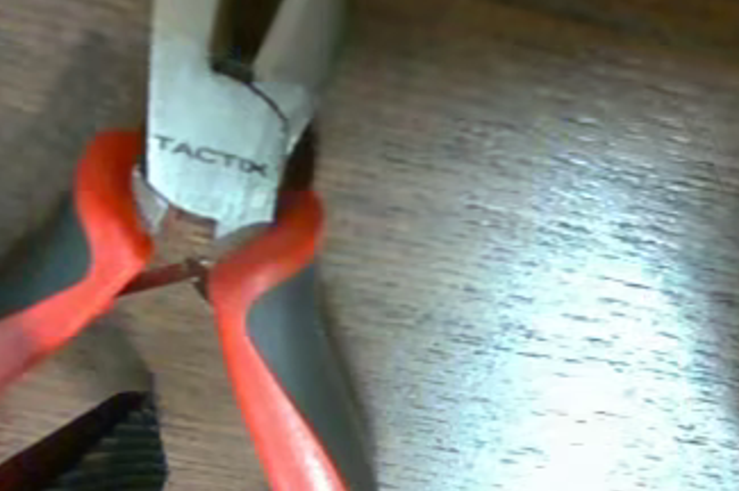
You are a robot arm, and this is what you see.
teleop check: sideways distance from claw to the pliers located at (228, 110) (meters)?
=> Left 0.019 m.
